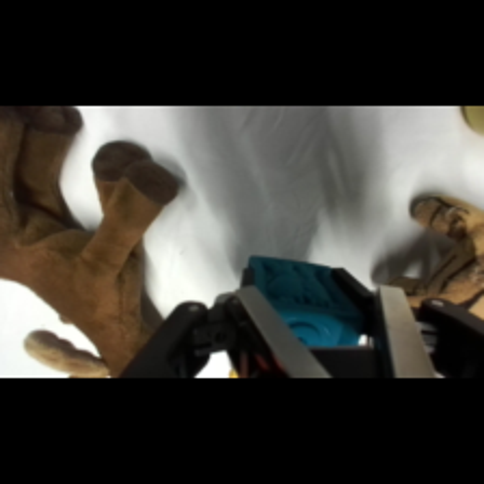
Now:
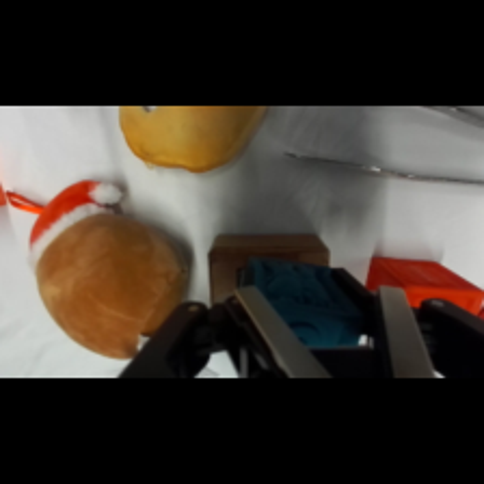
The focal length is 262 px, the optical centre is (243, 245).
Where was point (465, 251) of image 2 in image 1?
out of view
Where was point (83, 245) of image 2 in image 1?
out of view
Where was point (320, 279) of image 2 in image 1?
on the gripper
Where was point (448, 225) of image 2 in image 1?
out of view
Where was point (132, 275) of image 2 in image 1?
out of view
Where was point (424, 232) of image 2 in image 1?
out of view
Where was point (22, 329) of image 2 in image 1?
out of view
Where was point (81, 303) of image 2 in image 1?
out of view
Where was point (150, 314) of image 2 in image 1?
out of view
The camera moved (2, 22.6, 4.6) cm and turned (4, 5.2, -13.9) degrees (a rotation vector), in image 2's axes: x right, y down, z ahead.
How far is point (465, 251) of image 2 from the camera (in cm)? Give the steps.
Same point in image 1: out of view, so can't triangulate
Depth ≈ 22.4 cm
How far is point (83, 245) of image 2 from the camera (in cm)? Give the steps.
Same point in image 1: out of view, so can't triangulate
Depth ≈ 17.0 cm
